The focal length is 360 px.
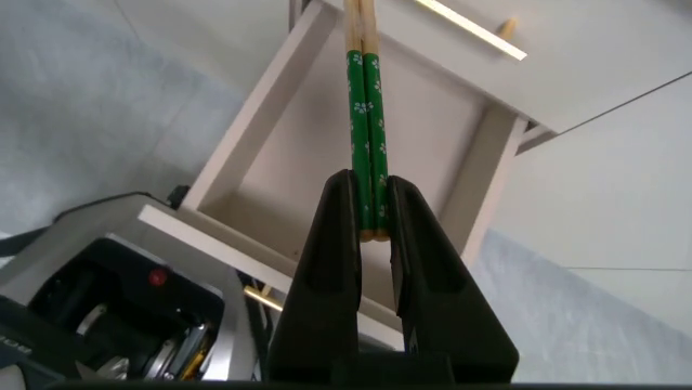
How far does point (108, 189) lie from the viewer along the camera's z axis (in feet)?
3.077

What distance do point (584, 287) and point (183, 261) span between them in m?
1.108

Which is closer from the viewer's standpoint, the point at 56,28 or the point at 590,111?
the point at 590,111

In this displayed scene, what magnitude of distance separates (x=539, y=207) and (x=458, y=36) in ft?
1.664

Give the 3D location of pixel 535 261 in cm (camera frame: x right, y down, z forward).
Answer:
(56.2, 19.8, 104.8)

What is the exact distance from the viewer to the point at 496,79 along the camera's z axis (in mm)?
468

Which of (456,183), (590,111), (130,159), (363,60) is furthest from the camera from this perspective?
(130,159)

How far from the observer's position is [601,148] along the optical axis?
0.512 metres

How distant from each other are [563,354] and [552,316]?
112 mm

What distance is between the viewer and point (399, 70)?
667 mm

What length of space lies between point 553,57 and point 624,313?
3.412 feet

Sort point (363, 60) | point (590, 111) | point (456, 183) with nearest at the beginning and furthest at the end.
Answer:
1. point (363, 60)
2. point (590, 111)
3. point (456, 183)

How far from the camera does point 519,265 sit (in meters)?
1.038

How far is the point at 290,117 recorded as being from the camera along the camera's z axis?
59.9 cm

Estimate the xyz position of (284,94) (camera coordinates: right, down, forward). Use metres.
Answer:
(-0.095, -0.154, 0.542)

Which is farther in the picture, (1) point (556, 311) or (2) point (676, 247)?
(1) point (556, 311)

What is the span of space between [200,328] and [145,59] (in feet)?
2.533

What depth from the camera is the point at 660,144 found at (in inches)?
17.96

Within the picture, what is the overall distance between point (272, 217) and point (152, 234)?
26.9 cm

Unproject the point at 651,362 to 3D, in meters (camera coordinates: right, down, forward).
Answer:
(0.913, 0.501, 1.056)

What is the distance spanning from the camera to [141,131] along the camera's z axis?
97.0 cm

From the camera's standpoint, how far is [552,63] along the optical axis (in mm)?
402
